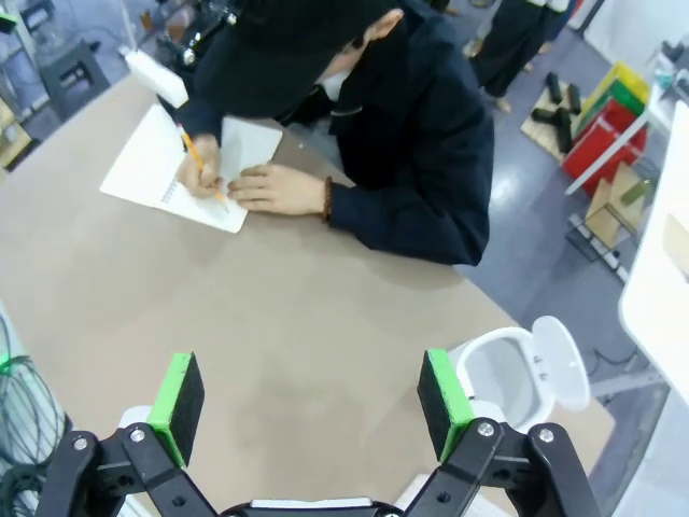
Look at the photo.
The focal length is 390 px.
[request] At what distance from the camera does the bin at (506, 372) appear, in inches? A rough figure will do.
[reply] The depth is 20 inches.
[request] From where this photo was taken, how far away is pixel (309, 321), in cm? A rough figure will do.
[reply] It's about 56 centimeters away.
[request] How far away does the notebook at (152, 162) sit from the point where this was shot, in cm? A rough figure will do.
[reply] Its depth is about 62 centimeters.
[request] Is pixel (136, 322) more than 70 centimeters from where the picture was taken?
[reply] nope
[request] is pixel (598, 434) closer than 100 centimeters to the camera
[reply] yep
